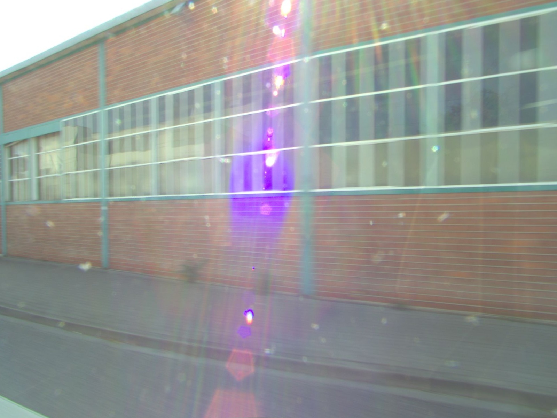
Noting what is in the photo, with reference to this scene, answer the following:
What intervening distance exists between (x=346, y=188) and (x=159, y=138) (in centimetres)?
387

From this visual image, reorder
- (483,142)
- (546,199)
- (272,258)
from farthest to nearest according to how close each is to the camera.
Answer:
(272,258), (483,142), (546,199)

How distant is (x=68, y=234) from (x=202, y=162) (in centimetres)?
465

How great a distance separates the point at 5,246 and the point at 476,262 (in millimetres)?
12159

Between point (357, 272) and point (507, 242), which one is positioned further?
point (357, 272)

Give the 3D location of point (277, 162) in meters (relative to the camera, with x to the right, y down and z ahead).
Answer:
(-0.02, -0.80, 6.13)

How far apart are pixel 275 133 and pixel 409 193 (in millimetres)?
2733

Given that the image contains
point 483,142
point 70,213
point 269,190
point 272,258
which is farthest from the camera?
point 70,213

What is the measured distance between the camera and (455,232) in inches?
178

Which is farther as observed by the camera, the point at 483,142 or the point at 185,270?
the point at 185,270

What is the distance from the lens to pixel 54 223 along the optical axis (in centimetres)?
862

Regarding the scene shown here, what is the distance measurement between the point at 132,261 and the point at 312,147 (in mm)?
4618

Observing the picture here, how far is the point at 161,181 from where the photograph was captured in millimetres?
6856

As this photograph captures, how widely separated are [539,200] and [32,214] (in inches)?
439

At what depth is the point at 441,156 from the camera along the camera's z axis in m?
4.73

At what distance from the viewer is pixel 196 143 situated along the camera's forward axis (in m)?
7.24

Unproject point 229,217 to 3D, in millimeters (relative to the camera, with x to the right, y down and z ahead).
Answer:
(-869, 143, 5943)

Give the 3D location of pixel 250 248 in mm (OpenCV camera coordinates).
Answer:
(-486, 643, 5746)

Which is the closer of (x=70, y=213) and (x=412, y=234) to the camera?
(x=412, y=234)

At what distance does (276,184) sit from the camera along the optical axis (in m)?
6.33

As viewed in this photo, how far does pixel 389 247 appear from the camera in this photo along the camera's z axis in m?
4.82

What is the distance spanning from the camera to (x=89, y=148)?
29.8 ft

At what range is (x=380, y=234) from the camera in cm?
486
